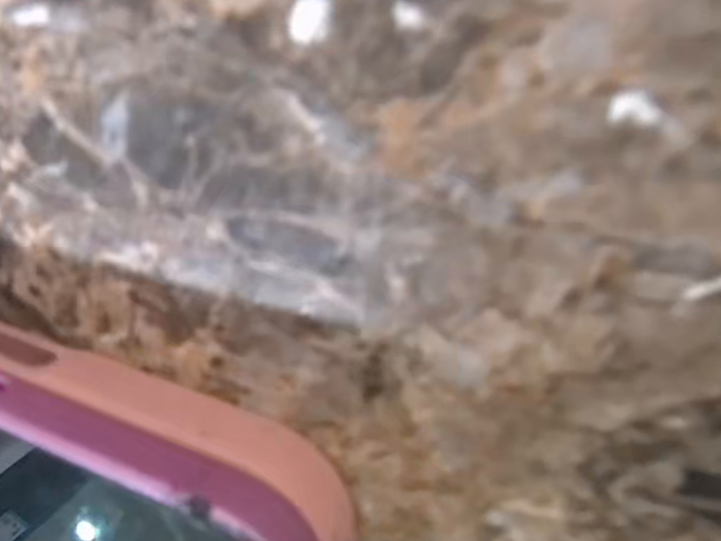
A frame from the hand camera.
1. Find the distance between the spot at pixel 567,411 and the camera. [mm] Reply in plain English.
It's about 69mm away.
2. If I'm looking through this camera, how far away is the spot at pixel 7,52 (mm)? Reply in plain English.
That's 76mm.
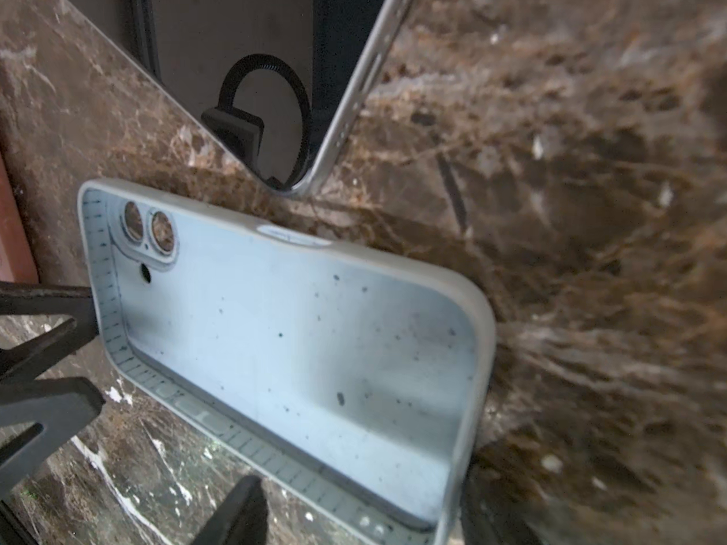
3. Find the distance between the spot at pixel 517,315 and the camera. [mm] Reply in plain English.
It's about 81mm away.
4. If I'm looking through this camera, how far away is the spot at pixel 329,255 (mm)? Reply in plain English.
That's 98mm.
